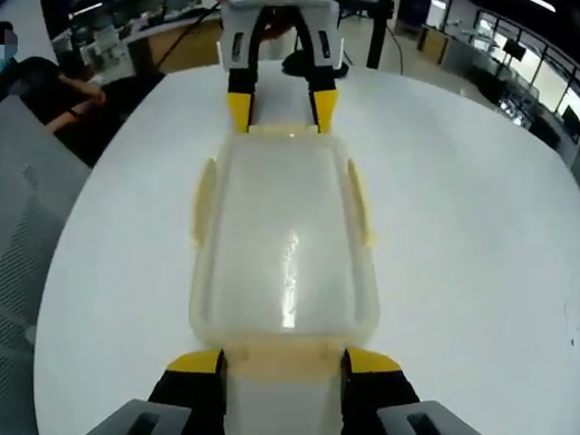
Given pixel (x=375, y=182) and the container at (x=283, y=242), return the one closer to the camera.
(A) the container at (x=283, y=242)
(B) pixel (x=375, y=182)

A

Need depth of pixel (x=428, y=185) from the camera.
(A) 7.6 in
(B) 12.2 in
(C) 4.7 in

A

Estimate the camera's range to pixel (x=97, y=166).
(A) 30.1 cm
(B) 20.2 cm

B

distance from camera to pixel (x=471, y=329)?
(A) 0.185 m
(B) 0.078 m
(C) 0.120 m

C

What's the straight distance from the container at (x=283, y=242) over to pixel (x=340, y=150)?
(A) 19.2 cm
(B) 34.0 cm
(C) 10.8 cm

C

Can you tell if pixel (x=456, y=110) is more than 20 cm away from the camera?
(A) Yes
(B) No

A

